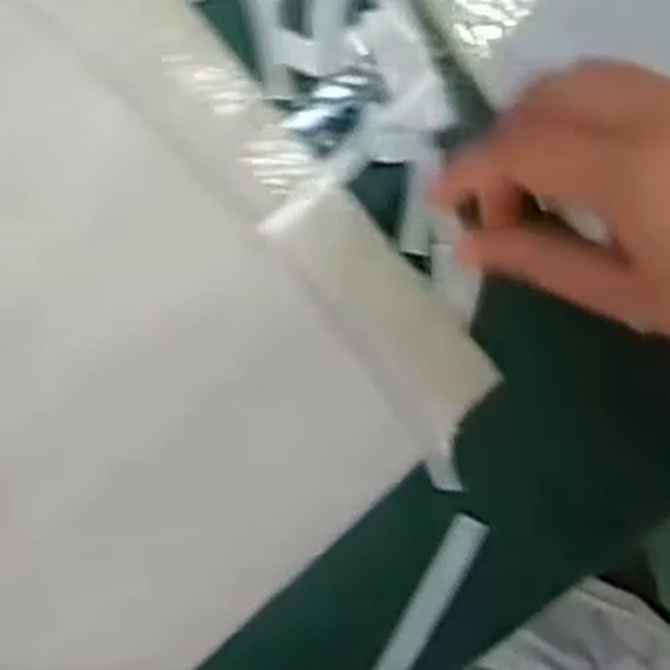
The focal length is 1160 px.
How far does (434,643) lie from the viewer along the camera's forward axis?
46.5cm

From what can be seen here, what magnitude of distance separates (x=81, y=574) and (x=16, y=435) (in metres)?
0.057

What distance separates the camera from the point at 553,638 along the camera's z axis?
1.764 feet

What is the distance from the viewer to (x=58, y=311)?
42.6 centimetres

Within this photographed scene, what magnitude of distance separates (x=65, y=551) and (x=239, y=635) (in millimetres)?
75

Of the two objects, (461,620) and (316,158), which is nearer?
(316,158)

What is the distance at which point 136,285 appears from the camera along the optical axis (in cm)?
43.1

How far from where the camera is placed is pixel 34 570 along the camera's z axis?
16.76 inches

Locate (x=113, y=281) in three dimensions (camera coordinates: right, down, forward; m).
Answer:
(-0.083, -0.020, 0.430)

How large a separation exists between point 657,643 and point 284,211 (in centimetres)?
28.8

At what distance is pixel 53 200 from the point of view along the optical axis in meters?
0.420

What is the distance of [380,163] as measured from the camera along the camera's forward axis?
17.25 inches

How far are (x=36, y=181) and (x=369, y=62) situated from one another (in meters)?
0.133

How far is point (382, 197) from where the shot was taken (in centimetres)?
44.1

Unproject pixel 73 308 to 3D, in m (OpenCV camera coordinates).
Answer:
(-0.098, -0.010, 0.428)

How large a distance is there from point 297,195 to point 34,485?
0.145m

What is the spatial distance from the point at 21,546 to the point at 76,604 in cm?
3.0

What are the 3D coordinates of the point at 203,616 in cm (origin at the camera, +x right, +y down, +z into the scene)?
(-5.0, 10.6, 44.2)

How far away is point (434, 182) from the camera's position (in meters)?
0.449
